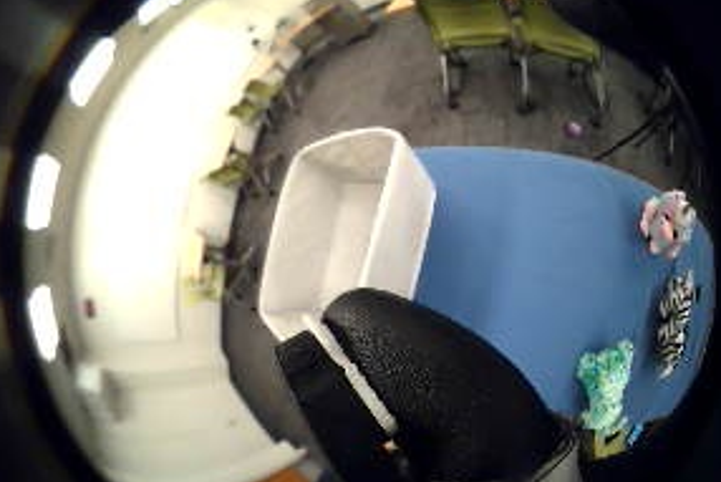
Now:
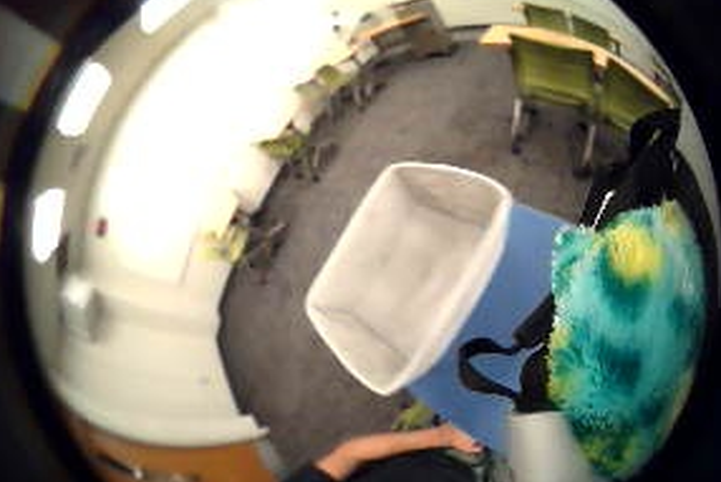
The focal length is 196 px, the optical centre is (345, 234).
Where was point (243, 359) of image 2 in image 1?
[260, 389]
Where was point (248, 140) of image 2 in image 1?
[195, 177]
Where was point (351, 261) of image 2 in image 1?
[290, 258]
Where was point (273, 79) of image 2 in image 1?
[206, 109]
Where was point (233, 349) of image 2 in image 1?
[247, 383]
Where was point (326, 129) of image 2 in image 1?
[269, 143]
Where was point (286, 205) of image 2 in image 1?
[252, 228]
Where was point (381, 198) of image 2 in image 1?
[297, 187]
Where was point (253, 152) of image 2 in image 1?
[204, 187]
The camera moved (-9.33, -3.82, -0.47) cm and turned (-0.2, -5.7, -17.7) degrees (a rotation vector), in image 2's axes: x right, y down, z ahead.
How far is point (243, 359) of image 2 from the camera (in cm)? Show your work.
Match in image 1: (260, 389)
Lens distortion: too large to triangulate
Estimated depth ≈ 175.1 cm
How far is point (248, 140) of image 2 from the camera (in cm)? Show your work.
Match in image 1: (195, 177)
Lens distortion: too large to triangulate
Estimated depth ≈ 219.2 cm
